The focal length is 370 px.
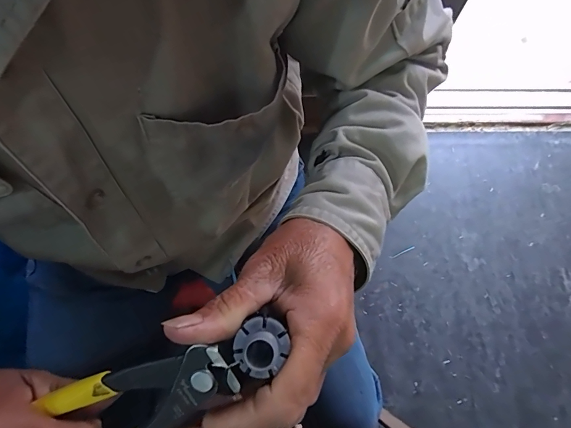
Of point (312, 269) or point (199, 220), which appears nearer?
point (312, 269)

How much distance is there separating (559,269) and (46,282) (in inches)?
47.41

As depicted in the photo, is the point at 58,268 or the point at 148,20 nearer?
the point at 148,20

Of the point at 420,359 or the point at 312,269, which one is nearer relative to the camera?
the point at 312,269

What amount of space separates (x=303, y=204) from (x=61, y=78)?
0.433 ft

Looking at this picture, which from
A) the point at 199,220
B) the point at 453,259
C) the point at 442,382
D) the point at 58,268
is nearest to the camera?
the point at 199,220

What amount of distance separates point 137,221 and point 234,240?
0.153 metres

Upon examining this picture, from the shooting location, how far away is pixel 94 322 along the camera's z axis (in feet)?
1.431

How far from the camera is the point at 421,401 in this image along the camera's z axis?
0.914m

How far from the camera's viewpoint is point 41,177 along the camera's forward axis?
185mm

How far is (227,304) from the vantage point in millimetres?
166

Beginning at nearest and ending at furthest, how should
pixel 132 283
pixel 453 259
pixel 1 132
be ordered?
pixel 1 132 → pixel 132 283 → pixel 453 259

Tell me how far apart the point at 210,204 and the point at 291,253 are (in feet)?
0.462

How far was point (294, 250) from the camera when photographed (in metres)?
0.185

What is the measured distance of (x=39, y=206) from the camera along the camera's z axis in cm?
24.0

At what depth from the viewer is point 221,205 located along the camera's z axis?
1.049ft

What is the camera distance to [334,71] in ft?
0.776

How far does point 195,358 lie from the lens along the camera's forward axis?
0.160 meters

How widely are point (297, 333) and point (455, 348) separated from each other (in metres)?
0.959

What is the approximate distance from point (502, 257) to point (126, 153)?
3.567 feet

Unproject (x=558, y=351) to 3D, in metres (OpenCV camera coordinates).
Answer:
(0.708, 0.358, 0.947)

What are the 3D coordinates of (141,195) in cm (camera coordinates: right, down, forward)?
(-10.0, -1.3, 25.3)

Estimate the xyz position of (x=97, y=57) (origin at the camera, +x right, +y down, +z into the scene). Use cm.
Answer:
(-8.4, -7.0, 16.4)
